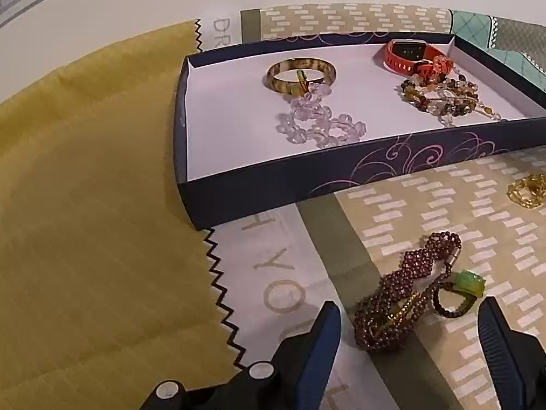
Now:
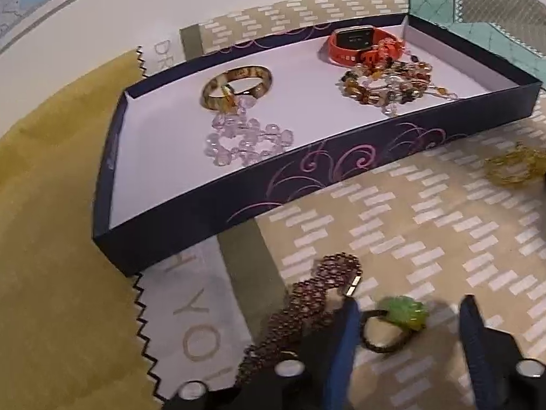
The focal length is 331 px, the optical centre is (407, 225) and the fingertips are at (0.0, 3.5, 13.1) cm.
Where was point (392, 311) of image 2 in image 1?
[459, 282]
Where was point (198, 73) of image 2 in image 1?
[263, 55]
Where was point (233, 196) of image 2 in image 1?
[325, 169]
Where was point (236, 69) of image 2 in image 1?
[300, 59]
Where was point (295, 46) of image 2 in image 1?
[354, 47]
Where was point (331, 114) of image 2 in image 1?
[393, 115]
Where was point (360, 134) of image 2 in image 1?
[434, 135]
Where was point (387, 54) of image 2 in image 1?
[440, 69]
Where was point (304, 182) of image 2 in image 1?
[382, 168]
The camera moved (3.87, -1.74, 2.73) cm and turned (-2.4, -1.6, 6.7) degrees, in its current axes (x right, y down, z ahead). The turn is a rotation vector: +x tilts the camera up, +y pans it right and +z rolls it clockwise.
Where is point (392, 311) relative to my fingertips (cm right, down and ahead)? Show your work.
In image 1: (459, 282)
Lens distortion: small
Corrected for the turn = (459, 282) rotated by (2.4, 1.6, -6.7) degrees = (474, 261)
Parallax in x = 474 - 392 = 82 px
Pixels from centre = 474 - 407 = 67 px
Depth = (focal length * move right - pixels from centre * move ahead) / parallax = (331 * 3.87 - 67 * 2.73) / 82 = (1280.97 - 182.91) / 82 = 1098.06 / 82 = 13.4 cm
Right of the camera = (x - centre x) * depth / focal length = (392 - 407) * 13.4 / 331 = -0.6 cm
Down from the camera = (y - centre y) * depth / focal length = (311 - 225) * 13.4 / 331 = 3.5 cm
Offset = (right, down, depth) - fingertips = (-0.6, 3.5, 13.4) - (0.0, 3.5, 13.1) = (-0.6, 0.0, 0.3) cm
Would the fingertips close on that exact spot? yes
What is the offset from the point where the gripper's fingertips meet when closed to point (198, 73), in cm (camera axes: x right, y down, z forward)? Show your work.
In image 1: (263, 55)
Lens distortion: too large to triangulate
Depth by eye ≈ 22.7 cm
Right of the camera ≈ -18.5 cm
Down from the camera ≈ -13.5 cm
Offset = (right, down, depth) - fingertips = (-18.5, -13.5, 22.7) - (0.0, 3.5, 13.1) = (-18.5, -17.0, 9.6) cm
Would the fingertips close on that exact spot? no
